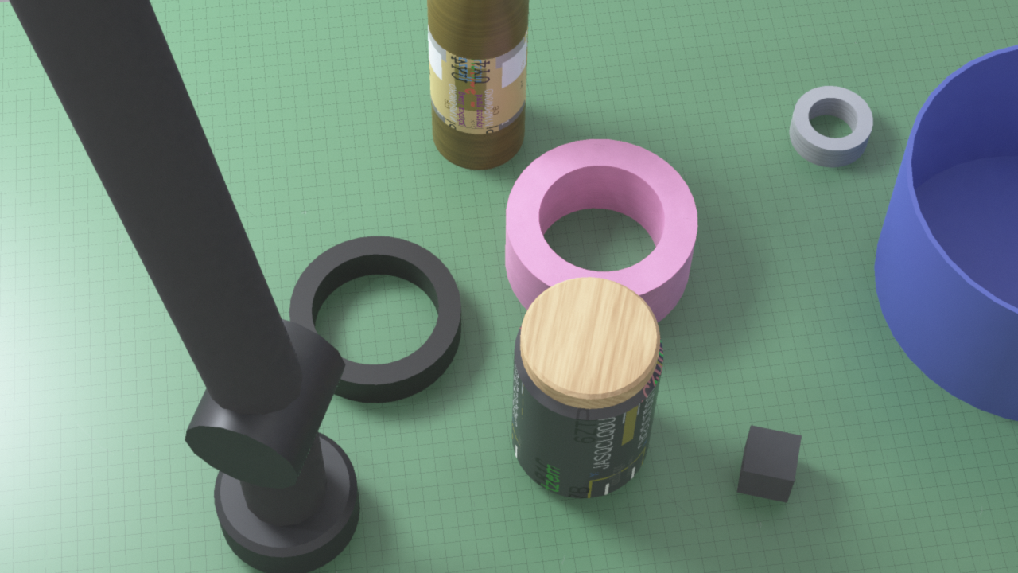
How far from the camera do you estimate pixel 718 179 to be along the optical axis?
1.185m

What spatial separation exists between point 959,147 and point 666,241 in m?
0.211

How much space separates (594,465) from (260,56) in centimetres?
38.7

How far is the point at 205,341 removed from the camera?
849mm

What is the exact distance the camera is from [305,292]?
3.644ft

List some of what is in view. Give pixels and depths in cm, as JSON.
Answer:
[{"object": "jar", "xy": [585, 387], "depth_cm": 96.5}, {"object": "cube", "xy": [769, 464], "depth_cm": 105.1}]

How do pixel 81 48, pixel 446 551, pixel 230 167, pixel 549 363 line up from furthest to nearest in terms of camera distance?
pixel 230 167, pixel 446 551, pixel 549 363, pixel 81 48

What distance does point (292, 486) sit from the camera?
982 millimetres

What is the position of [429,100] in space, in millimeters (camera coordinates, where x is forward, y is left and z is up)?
(1214, 52, 122)

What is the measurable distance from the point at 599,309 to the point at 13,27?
0.493 metres

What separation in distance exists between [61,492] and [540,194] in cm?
33.2

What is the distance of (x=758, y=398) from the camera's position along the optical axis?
1105 mm

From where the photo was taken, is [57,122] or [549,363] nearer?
[549,363]

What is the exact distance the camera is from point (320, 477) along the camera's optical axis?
1.004 metres

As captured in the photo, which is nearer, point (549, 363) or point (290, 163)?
point (549, 363)

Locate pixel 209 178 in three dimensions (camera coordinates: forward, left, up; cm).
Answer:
(77.2, 12.5, 4.5)

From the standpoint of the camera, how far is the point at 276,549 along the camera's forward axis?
1.016m

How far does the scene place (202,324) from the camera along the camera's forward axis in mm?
837
